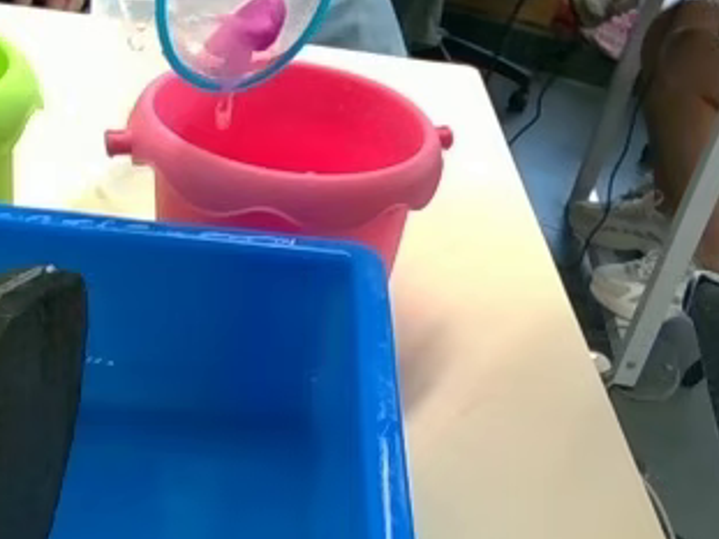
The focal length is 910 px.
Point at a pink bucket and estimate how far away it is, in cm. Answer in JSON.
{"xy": [327, 151], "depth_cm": 36.8}
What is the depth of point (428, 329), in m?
0.392
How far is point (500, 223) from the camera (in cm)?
46.2
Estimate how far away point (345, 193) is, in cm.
29.4
